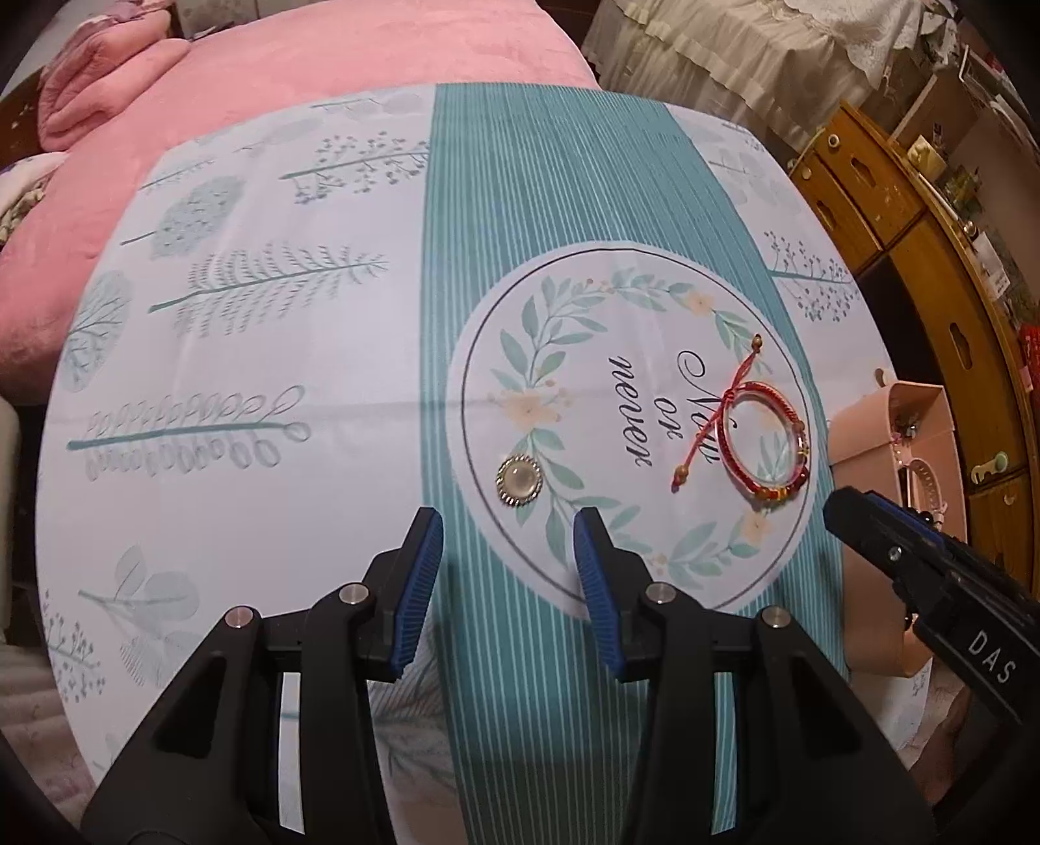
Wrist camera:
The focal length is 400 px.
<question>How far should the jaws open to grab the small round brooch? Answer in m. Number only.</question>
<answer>0.019</answer>
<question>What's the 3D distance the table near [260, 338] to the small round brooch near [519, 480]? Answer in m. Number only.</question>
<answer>0.143</answer>
